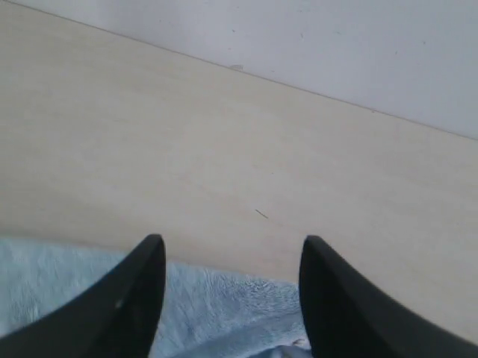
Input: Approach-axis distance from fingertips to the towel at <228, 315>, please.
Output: 18.7 cm
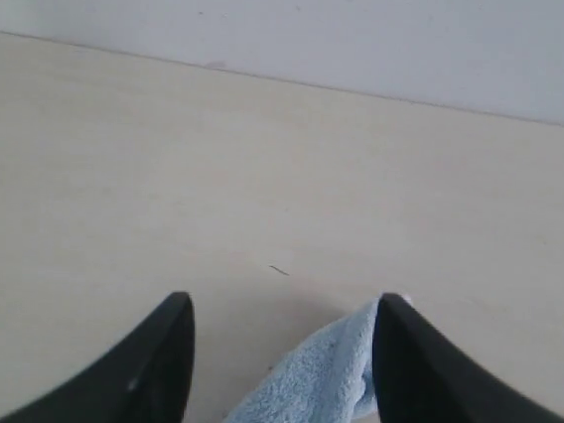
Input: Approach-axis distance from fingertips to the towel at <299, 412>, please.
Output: 16.6 cm
